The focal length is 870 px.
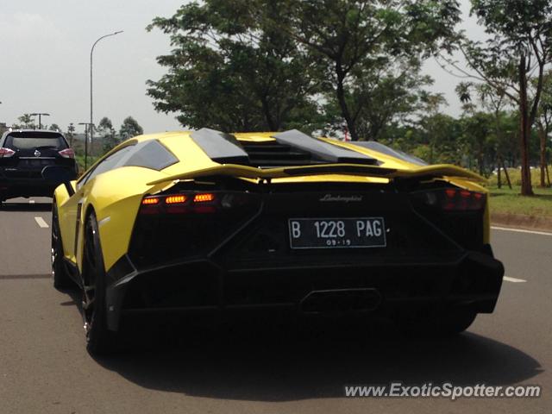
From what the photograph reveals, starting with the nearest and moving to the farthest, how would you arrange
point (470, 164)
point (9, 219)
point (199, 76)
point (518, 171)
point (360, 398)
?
point (360, 398) → point (9, 219) → point (199, 76) → point (518, 171) → point (470, 164)

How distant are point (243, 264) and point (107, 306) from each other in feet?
2.47

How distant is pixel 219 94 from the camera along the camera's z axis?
129 feet

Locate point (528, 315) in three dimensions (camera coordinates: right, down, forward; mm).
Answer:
(1714, 735, 5902)

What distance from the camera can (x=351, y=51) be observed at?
33.2 metres

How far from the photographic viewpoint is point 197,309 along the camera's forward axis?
4082 mm

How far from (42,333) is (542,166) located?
3691 centimetres

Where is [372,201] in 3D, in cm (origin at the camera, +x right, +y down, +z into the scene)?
(47, -3, 425)

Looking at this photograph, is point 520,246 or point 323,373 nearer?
point 323,373

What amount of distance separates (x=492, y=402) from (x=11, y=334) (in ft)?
9.60

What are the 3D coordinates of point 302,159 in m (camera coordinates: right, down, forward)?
(0.15, -0.26, 4.88)

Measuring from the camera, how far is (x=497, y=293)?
449 cm

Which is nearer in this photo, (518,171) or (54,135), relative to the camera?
(54,135)

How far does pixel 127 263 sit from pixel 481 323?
2.53 metres

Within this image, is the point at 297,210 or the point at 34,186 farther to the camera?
the point at 34,186

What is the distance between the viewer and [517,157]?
7212 cm

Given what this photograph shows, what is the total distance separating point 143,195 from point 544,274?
16.7 feet

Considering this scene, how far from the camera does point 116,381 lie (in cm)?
415

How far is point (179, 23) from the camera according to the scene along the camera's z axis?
39125 mm

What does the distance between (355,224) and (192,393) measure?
1.12 metres

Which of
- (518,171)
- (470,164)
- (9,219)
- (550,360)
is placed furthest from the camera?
(470,164)

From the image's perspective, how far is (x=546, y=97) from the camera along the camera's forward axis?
37.8m

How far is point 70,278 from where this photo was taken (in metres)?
6.83
